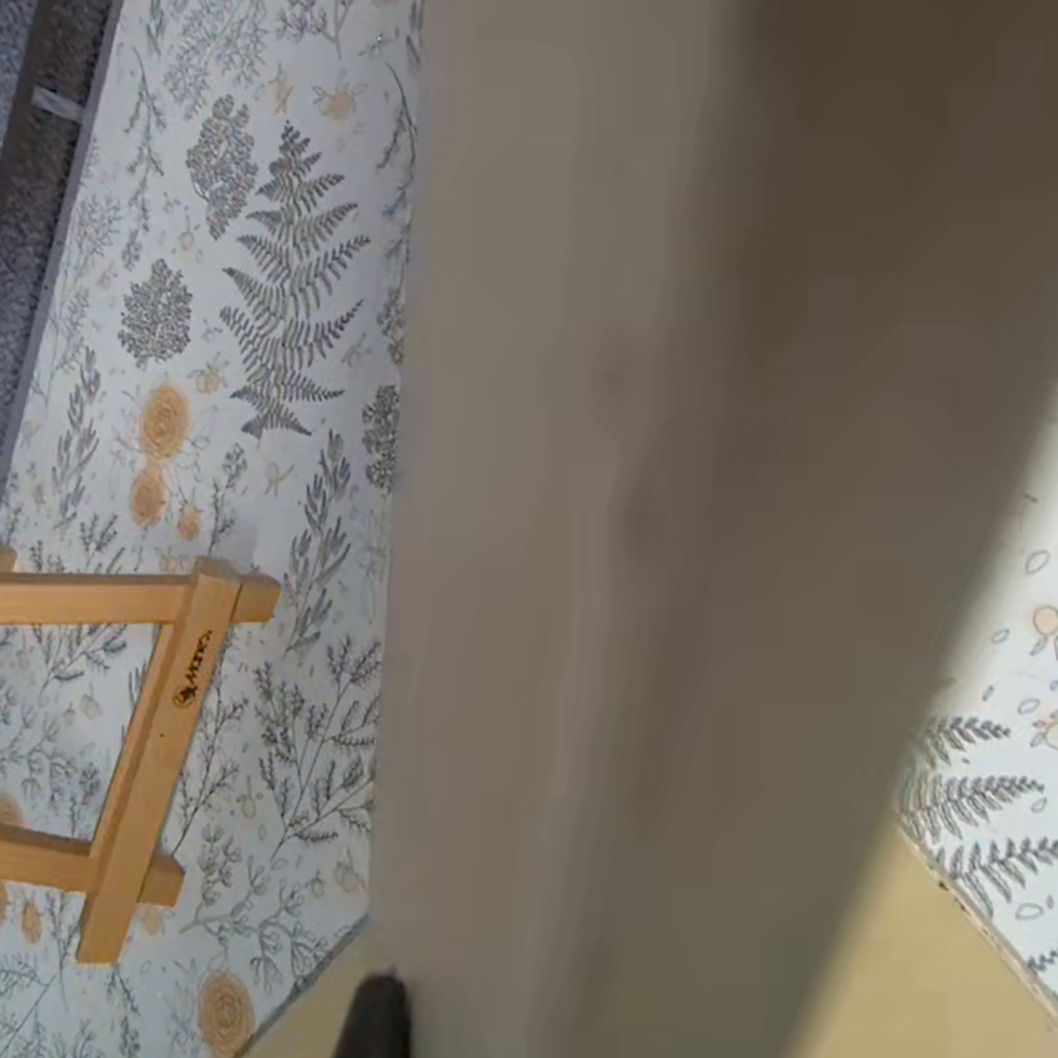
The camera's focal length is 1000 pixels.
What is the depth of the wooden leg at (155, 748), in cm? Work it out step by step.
Actual size ≈ 19.3 cm
Endpoints: (85, 962), (217, 563)
Apparent size = √((217 − 85)² + (962 − 563)²) = 420 px
Distance = focal length × actual size ÷ apparent size = 1000 × 19.3 ÷ 420 = 46.0 cm
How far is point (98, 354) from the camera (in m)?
0.605
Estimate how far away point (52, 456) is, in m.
0.621
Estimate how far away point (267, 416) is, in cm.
52.3
